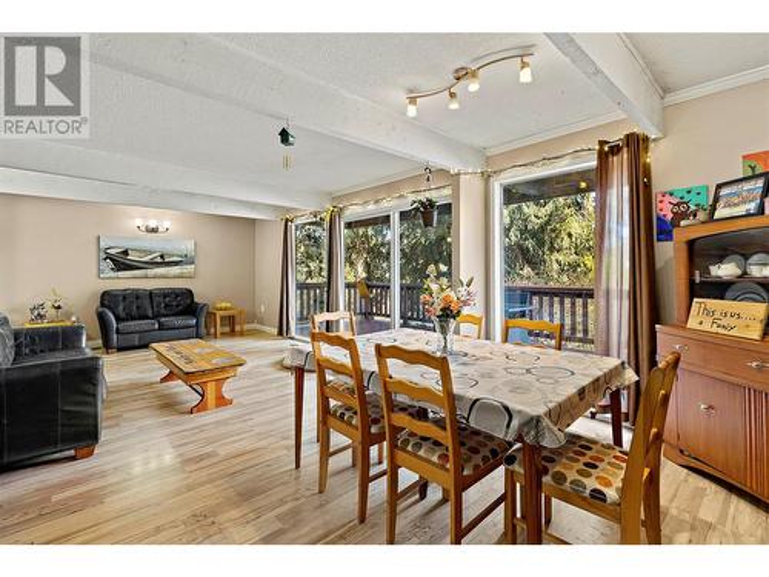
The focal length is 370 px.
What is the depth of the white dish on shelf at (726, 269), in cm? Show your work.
Edges: (709, 270), (743, 269)
True span: about 21.4 cm
Span in pixels = sqrt((743 - 709)^2 + (270 - 269)^2) = 34 px
Distance = focal length * true span / span in pixels = 370 * 21.4 / 34 = 232.9 cm
